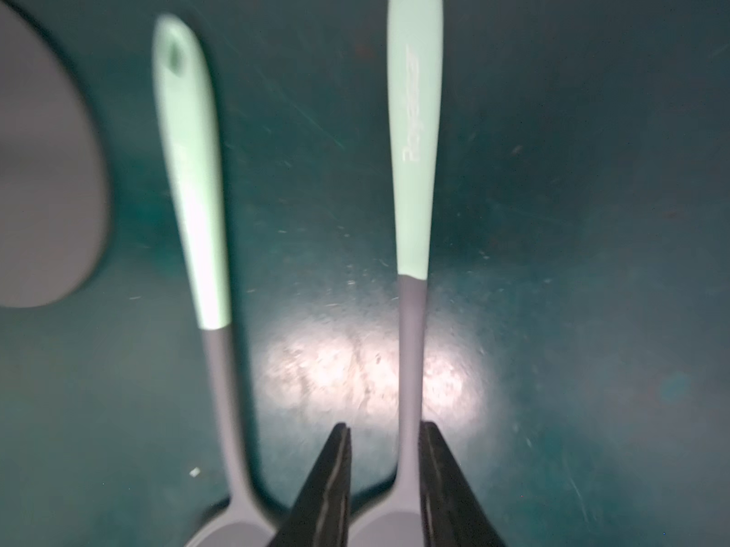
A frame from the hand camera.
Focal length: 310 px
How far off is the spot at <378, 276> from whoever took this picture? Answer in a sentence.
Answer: The spot at <378, 276> is at a depth of 5.3 inches.
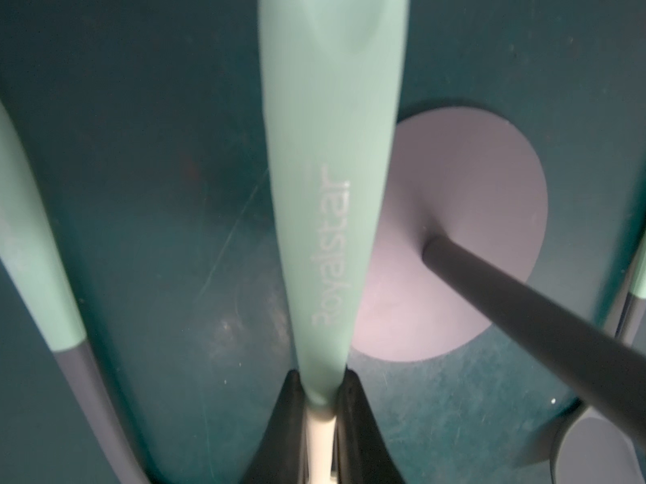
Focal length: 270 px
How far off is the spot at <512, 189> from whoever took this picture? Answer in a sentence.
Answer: The spot at <512, 189> is at a depth of 5.8 inches.
